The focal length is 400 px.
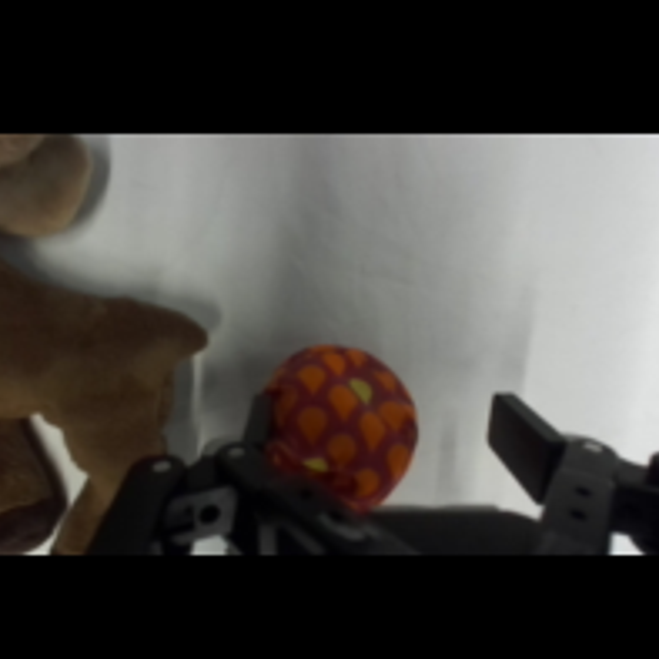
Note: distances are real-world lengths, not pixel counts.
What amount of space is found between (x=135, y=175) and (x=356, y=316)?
0.110 m

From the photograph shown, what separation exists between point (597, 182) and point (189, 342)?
0.662ft

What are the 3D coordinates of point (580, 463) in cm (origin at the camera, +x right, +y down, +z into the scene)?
(6.1, 3.3, 10.0)

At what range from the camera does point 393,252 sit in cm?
18.7

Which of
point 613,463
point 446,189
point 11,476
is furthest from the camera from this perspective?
point 446,189

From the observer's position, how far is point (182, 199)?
171 millimetres

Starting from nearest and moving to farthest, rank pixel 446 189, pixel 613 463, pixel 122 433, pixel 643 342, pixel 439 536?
1. pixel 439 536
2. pixel 613 463
3. pixel 122 433
4. pixel 446 189
5. pixel 643 342

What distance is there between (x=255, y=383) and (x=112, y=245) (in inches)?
3.28

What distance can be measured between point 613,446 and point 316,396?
173mm

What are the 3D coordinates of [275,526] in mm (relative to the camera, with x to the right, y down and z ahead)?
(-11, 42, 84)

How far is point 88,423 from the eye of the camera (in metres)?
0.125

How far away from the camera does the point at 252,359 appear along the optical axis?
0.586 feet

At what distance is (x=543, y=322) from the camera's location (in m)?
0.202

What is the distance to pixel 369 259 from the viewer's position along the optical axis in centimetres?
18.5

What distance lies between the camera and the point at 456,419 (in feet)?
0.647

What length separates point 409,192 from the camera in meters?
0.187

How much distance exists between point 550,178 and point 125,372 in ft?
0.663

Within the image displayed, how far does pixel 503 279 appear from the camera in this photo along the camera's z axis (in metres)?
0.197

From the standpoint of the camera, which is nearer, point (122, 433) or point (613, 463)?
point (613, 463)

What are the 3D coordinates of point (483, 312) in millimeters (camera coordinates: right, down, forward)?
(73, -8, 196)

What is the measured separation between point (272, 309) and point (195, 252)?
0.133 ft

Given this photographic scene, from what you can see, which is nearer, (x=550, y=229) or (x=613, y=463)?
(x=613, y=463)
